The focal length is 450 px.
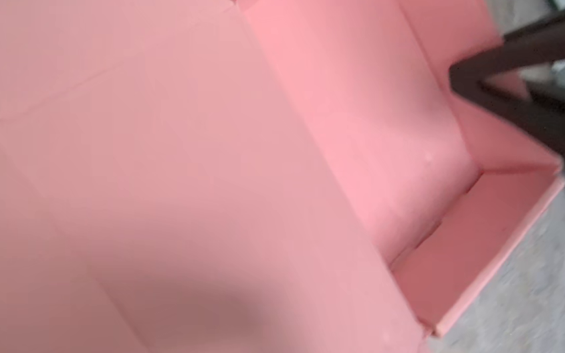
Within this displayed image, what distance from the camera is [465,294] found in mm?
205

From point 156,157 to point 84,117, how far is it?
0.076ft

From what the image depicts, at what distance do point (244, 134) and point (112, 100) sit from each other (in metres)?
0.05

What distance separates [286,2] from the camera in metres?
0.21

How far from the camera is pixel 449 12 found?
0.775 ft

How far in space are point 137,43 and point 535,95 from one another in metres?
0.18

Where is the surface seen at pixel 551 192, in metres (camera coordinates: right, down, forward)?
(0.129, 0.007, 0.240)

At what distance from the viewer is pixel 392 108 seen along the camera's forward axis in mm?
242

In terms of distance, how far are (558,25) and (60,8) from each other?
0.19 meters

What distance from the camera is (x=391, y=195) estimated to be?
0.24 meters

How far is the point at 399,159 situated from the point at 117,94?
0.520 feet

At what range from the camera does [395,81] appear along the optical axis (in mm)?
245

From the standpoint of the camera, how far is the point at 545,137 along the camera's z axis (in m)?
0.21

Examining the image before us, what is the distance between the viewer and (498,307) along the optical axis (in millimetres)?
303

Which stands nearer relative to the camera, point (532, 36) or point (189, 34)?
point (189, 34)

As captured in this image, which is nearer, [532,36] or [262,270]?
[262,270]

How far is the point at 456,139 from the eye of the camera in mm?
266

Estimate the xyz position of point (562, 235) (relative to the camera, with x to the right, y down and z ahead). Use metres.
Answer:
(0.209, 0.042, 0.375)

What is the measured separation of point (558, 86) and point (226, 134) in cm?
16.7

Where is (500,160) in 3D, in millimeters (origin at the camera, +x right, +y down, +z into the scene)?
(115, -8, 263)
